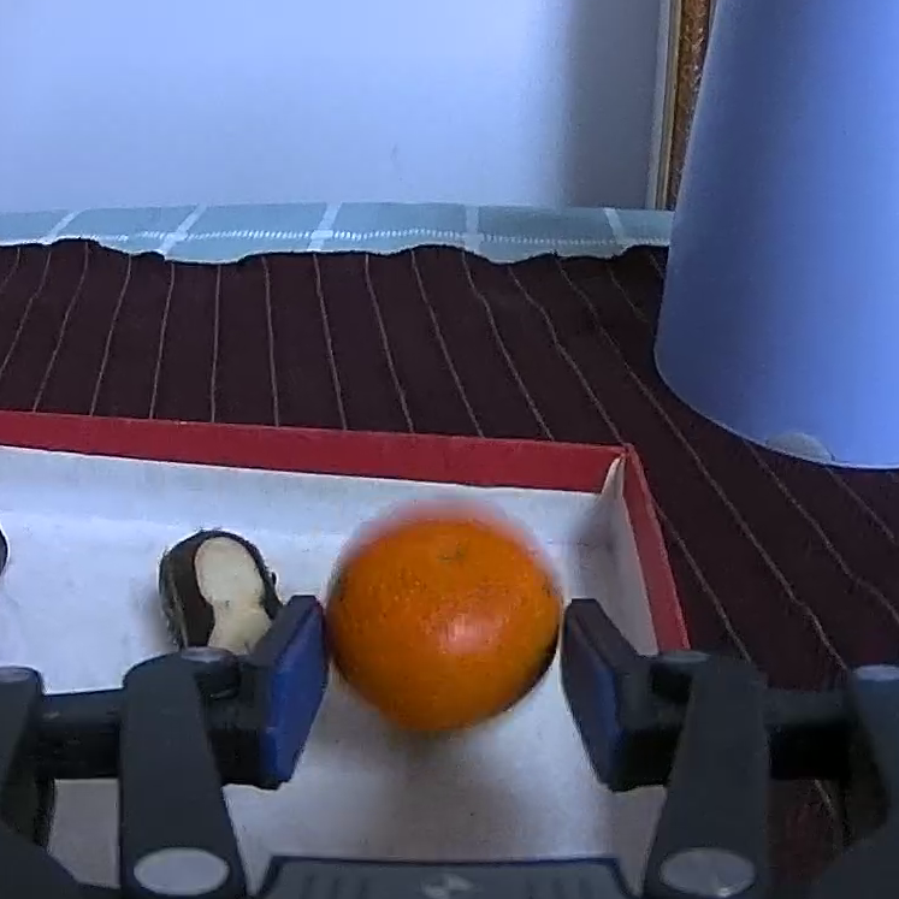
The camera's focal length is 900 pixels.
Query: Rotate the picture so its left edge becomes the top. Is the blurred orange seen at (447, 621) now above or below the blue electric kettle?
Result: Above
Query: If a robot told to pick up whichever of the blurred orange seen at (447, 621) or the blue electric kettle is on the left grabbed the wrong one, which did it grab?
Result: The blue electric kettle
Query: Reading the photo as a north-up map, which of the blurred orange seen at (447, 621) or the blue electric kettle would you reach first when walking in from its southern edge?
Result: The blurred orange
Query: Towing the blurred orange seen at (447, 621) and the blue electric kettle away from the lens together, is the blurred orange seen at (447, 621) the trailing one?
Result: Yes
